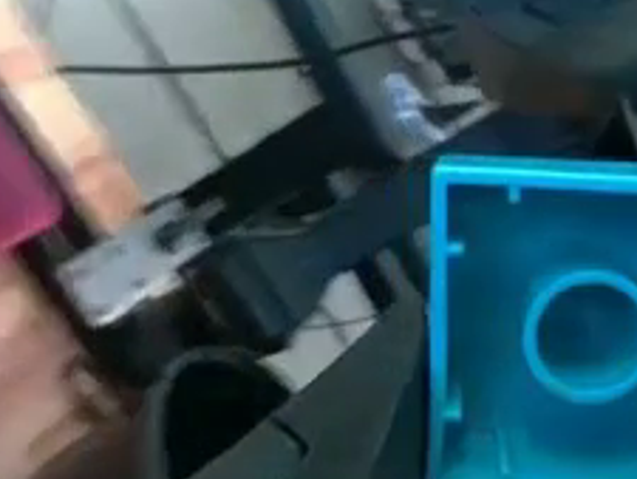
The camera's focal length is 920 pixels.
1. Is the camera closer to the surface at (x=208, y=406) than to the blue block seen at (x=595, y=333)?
no
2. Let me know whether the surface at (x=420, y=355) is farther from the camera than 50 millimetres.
yes
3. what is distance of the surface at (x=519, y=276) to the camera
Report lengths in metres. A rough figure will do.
The camera is 0.09 metres from the surface at (x=519, y=276).
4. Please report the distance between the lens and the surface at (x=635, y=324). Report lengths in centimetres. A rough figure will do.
Maybe 9 centimetres.
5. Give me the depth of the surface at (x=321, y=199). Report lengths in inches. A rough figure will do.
42 inches, roughly.
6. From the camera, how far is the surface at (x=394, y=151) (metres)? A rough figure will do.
Roughly 1.03 metres from the viewpoint.
